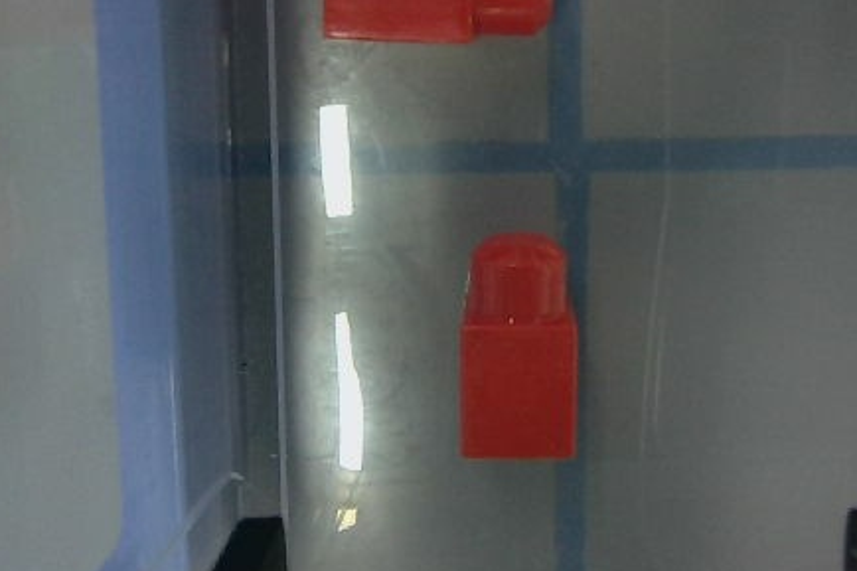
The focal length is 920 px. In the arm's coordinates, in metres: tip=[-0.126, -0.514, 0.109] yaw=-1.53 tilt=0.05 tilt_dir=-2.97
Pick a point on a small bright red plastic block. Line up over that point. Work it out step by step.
Small bright red plastic block: at (520, 350)
Spot straight below the gripper: (536, 373)
Offset right in the picture ≈ -0.004 m
Offset up in the picture ≈ 0.006 m
Picture right, in the arm's axes = (cos(yaw), sin(yaw)) = (cos(-1.53), sin(-1.53)) = (0.041, -0.999)
Picture up, in the arm's axes = (-sin(yaw), cos(yaw)) = (0.999, 0.041)
Move = offset right × picture right + offset up × picture up = -0.004 × (0.041, -0.999) + 0.006 × (0.999, 0.041) = (0.006, 0.004) m
Target = tip + move = (-0.126, -0.514) + (0.006, 0.004) = (-0.120, -0.510) m
Distance to move = √(0.006² + 0.004²) = 0.007 m
Lined up before the move (within 0.02 m)? 0.007 < 0.02, so yes
